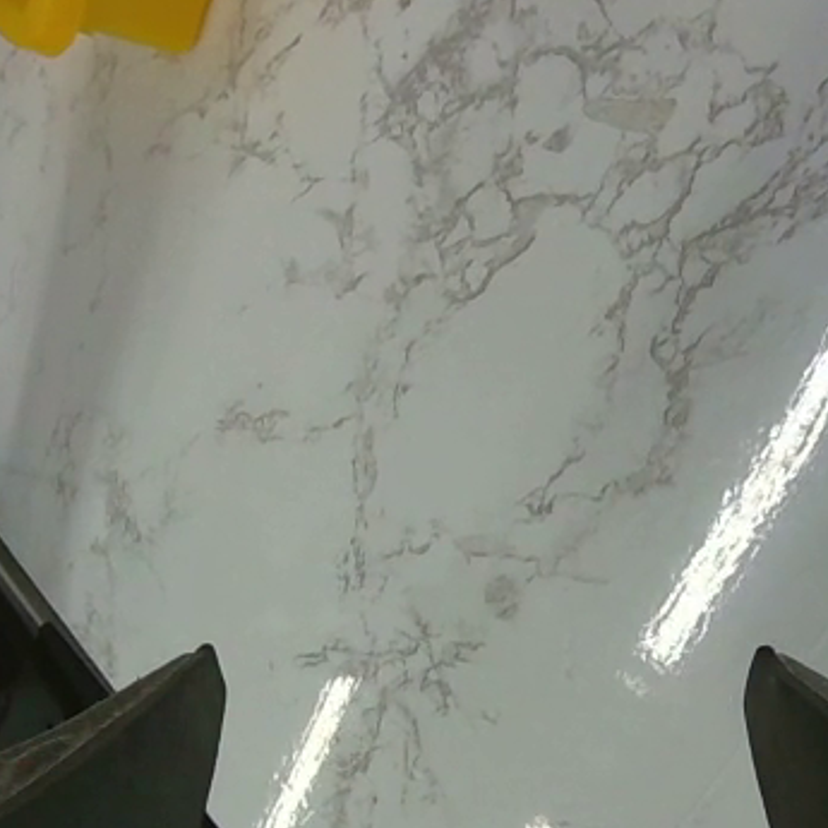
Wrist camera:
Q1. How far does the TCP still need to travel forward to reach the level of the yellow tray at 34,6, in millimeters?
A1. 228 mm

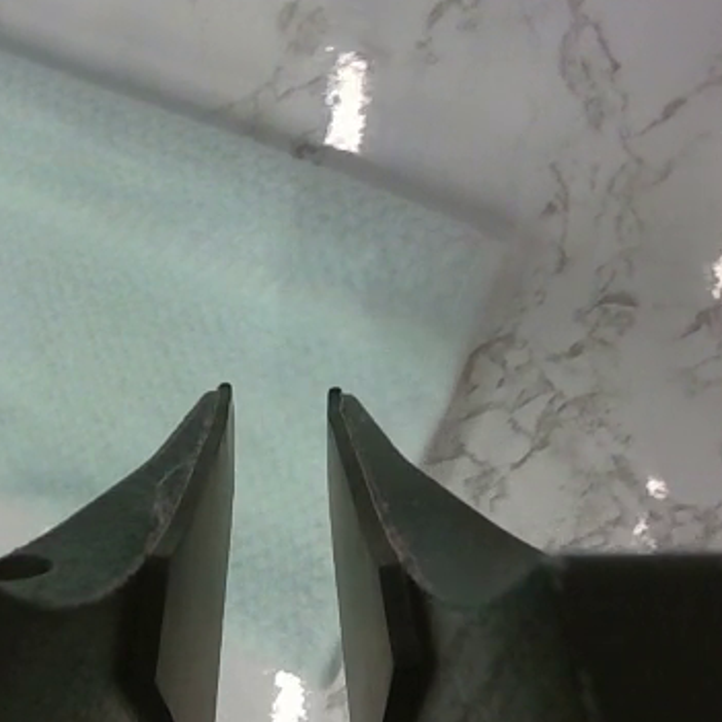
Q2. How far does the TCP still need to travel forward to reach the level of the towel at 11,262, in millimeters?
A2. 77 mm

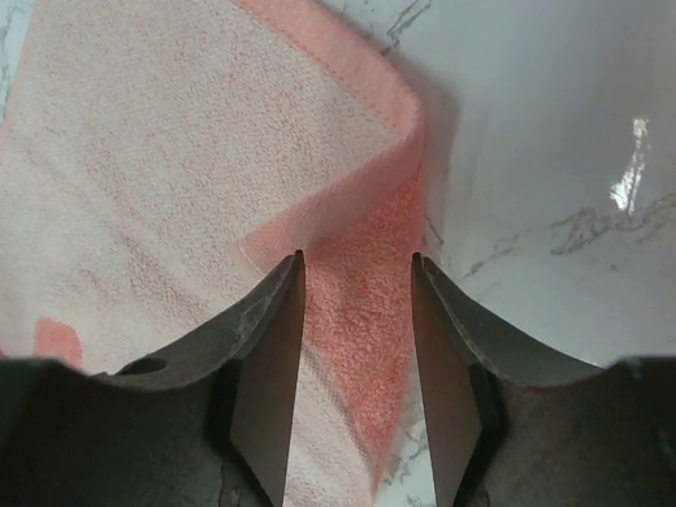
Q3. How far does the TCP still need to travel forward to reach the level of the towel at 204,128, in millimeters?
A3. 67 mm

